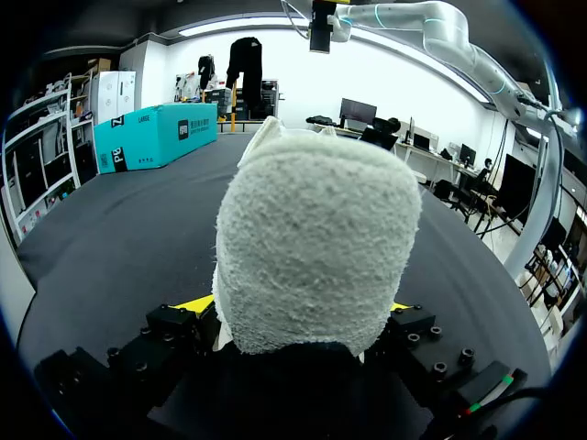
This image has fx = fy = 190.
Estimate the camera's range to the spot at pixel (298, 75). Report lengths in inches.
94.2 in
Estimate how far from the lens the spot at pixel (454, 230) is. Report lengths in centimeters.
25.2 cm
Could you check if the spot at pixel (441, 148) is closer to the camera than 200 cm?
no
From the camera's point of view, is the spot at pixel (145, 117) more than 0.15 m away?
yes
